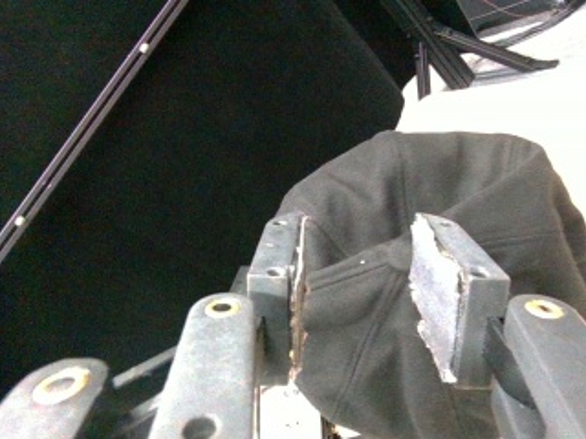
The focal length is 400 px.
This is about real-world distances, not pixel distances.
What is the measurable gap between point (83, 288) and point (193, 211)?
370mm

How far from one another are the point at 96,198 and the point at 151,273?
0.270 metres

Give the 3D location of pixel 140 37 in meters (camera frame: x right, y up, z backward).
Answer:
(-0.406, 0.488, -1.092)

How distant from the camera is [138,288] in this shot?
4.039 ft

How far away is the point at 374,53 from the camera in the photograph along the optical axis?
1.512 m

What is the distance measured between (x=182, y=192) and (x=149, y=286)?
0.301m

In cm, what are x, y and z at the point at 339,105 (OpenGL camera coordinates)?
(17.1, 41.5, -143.3)

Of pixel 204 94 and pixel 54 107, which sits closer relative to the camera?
pixel 54 107

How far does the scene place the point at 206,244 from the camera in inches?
50.79

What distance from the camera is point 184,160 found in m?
1.214

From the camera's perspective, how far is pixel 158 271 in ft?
4.087

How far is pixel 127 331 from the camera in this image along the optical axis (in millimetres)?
1248

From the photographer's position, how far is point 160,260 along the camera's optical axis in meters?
1.240

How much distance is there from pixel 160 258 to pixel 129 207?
0.589 ft

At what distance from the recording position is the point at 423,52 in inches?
58.45

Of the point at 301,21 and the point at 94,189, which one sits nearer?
the point at 94,189

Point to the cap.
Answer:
(467, 192)
